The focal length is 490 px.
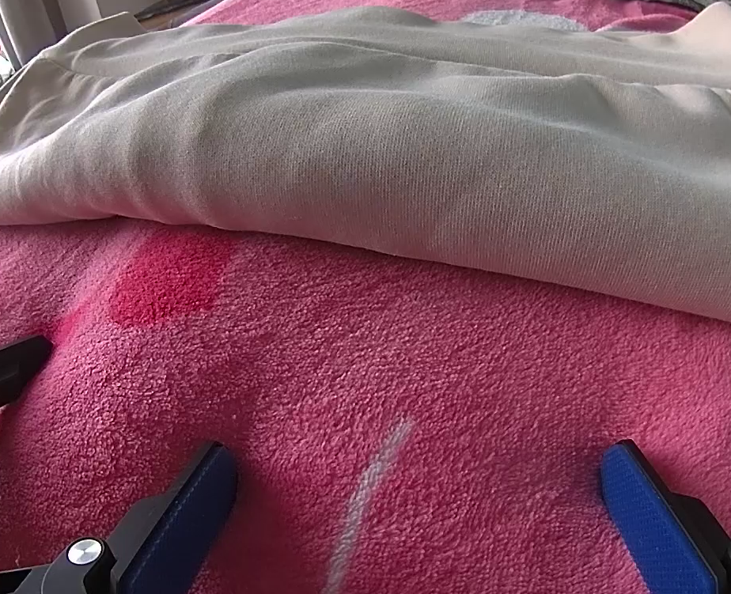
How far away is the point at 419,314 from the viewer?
13.7 centimetres

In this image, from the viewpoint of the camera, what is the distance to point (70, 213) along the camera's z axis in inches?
7.09

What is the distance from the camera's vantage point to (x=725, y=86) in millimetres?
157

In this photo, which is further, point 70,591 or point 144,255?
point 144,255

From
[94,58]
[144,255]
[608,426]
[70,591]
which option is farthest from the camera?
[94,58]

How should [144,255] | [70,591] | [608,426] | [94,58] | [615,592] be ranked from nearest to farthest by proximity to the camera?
[70,591] < [615,592] < [608,426] < [144,255] < [94,58]

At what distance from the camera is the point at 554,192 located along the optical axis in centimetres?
11.2

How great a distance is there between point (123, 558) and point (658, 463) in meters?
0.117

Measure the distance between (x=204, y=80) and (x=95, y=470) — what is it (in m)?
0.121

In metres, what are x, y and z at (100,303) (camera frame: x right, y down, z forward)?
(-0.094, 0.001, 0.155)

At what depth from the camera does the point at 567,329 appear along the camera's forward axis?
0.128 metres

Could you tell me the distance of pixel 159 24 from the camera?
1.467 metres

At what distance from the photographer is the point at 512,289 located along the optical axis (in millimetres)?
139

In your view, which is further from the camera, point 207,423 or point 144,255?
point 144,255

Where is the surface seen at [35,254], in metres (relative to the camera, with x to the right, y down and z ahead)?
(-0.154, -0.022, 0.190)

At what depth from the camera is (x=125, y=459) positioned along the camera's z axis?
4.35 inches

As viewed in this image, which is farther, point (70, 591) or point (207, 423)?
point (207, 423)

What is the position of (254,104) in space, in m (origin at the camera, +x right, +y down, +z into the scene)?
(-0.033, -0.056, 0.133)

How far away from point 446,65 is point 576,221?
9.3 cm

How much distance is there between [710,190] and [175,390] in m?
0.156

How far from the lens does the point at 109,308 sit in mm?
150

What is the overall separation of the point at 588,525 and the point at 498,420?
3.4 cm

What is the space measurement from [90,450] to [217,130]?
0.313ft
